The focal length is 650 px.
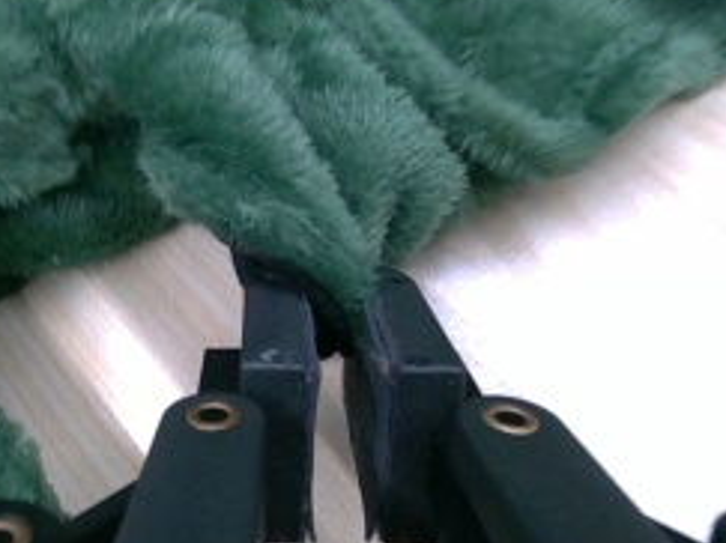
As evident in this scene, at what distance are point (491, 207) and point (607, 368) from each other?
38 millimetres

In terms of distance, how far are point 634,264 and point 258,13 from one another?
89 mm

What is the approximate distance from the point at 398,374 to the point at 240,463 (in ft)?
0.068

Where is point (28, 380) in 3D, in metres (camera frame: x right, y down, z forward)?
(-0.069, 0.023, 0.125)

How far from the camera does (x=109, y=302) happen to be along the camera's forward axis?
0.132m

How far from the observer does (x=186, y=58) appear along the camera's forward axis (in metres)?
0.083

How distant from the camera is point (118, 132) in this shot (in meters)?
0.094

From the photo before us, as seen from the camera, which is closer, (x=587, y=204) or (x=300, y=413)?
(x=300, y=413)

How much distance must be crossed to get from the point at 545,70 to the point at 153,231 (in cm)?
8.0

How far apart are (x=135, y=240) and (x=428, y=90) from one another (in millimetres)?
69

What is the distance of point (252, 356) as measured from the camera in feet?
0.235

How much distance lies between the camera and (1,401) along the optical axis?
0.123 m

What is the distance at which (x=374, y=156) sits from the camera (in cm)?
9.3

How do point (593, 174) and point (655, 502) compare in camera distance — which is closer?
point (655, 502)

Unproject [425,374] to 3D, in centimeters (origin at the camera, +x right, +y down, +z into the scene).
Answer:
(0.6, 1.1, 7.3)

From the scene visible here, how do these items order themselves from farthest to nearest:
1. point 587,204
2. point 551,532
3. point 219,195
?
point 587,204 > point 219,195 > point 551,532

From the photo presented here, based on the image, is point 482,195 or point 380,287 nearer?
point 380,287

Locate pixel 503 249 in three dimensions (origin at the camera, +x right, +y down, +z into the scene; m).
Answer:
(0.028, -0.005, 0.138)

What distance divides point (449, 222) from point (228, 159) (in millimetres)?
63

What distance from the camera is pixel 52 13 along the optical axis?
8.2 centimetres

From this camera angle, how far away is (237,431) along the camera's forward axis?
64mm

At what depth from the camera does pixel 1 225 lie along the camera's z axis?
0.314 ft

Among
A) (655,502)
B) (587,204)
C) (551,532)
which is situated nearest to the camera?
(551,532)
